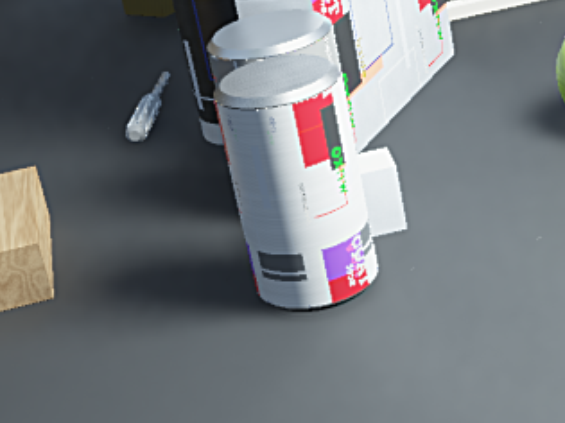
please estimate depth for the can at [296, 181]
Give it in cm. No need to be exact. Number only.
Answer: 77
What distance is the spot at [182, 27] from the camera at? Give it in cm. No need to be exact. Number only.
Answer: 102
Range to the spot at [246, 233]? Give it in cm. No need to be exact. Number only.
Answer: 80
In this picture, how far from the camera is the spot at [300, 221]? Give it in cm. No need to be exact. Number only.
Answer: 78
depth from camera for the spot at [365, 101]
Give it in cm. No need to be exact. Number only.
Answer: 99
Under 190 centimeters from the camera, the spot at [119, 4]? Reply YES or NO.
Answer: YES.
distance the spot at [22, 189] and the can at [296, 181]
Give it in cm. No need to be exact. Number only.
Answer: 24
